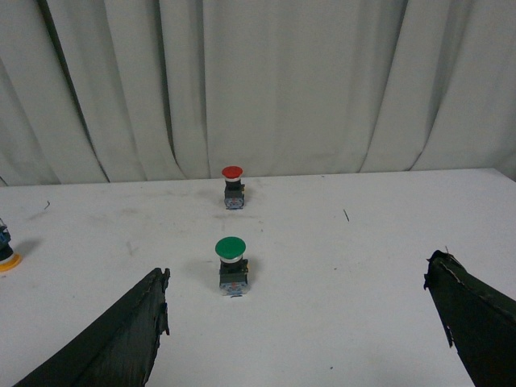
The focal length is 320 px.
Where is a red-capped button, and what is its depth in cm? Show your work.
Position in the image: (231, 172)
Opposite edges: (222, 172), (242, 172)
Size in the image = 242 - 222 = 20 px
Physical size ~ 3.6 cm
Distance = focal length * physical size / size in the image = 320 * 3.6 / 20 = 57.6 cm
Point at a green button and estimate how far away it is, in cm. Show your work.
Position in the image: (230, 247)
Opposite edges: (215, 247), (245, 247)
Size in the image = 245 - 215 = 30 px
Physical size ~ 3.7 cm
Distance = focal length * physical size / size in the image = 320 * 3.7 / 30 = 39.5 cm
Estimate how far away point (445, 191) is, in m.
0.646
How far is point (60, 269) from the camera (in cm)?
48.3
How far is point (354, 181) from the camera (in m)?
0.691
